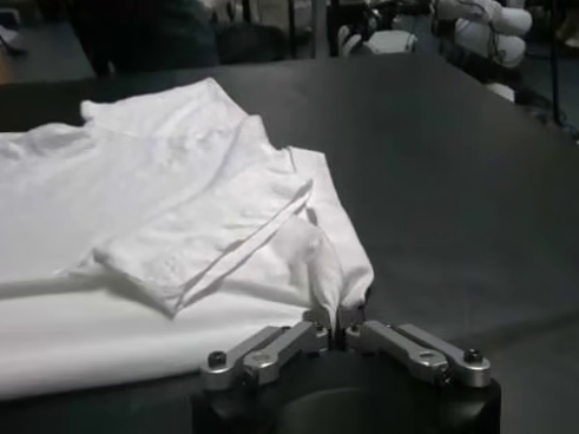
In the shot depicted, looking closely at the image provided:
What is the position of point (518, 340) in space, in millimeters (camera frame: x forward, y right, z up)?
(207, 128, -69)

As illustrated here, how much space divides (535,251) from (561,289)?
0.031 m

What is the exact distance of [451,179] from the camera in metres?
0.307

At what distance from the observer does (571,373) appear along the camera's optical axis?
193mm

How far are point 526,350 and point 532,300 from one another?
0.037 metres

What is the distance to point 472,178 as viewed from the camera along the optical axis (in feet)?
1.008

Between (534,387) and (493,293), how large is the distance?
5.8cm

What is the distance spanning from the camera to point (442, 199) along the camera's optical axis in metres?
0.290

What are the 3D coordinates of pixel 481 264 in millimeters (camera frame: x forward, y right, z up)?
(246, 126, -31)

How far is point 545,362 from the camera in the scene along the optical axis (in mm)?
198

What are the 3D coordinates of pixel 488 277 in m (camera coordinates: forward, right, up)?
(0.238, 0.127, -0.038)

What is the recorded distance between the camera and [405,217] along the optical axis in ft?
0.911

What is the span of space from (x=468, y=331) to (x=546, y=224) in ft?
0.386

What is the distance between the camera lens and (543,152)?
32.9 centimetres

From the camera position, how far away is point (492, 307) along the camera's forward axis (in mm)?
223

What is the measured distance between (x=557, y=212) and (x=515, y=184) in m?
0.037

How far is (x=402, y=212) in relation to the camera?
282 mm

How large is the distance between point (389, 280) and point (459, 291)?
4.3 cm
